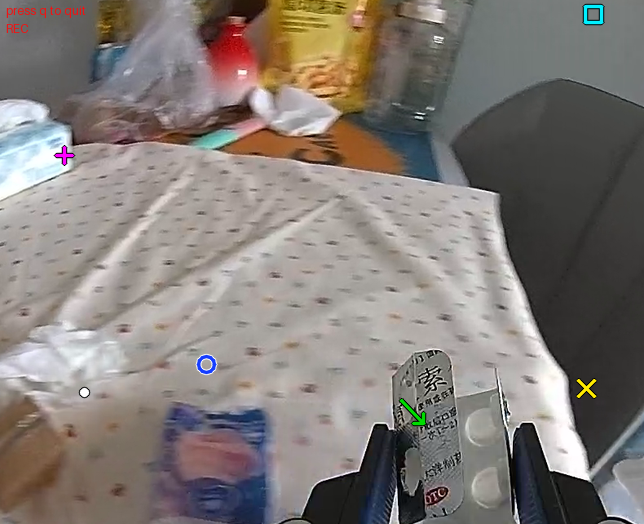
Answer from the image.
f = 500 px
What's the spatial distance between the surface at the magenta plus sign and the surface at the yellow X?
74.3cm
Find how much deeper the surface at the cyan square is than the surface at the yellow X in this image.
19.0cm
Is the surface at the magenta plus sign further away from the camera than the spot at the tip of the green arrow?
Yes
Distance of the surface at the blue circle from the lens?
29.3cm
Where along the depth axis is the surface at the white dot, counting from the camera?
26.0cm
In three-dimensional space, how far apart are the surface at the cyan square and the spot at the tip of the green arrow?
102.3cm
